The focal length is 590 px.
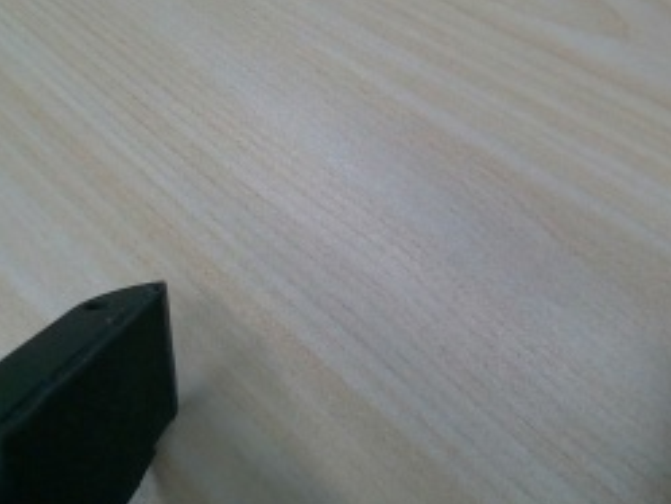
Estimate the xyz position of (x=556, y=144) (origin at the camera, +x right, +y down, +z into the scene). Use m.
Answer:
(0.047, -0.023, 0.119)

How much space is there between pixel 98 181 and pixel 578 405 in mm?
102

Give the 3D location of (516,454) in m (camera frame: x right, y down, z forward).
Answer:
(0.029, 0.033, 0.092)

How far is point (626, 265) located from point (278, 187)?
6.9 cm

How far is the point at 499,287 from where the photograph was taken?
106mm

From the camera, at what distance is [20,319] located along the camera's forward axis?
0.369 feet

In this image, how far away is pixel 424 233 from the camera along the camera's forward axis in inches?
4.43

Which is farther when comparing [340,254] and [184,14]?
[184,14]

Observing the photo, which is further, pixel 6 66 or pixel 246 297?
pixel 6 66

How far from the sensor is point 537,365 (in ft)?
0.324

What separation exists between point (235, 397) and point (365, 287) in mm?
30

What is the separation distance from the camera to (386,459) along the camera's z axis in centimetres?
9.4

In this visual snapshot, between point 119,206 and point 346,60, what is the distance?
0.059 m

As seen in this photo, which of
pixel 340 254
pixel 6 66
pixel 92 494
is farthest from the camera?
pixel 6 66

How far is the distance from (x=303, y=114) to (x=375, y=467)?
0.245ft

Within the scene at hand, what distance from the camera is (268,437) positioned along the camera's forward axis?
0.322 feet

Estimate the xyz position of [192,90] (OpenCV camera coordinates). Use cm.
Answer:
(-3.1, -3.6, 13.5)

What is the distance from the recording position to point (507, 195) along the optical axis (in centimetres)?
11.5

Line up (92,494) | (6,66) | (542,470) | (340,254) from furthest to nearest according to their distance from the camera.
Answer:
1. (6,66)
2. (340,254)
3. (542,470)
4. (92,494)

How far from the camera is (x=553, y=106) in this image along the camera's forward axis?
0.124 m

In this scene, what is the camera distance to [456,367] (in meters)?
0.100
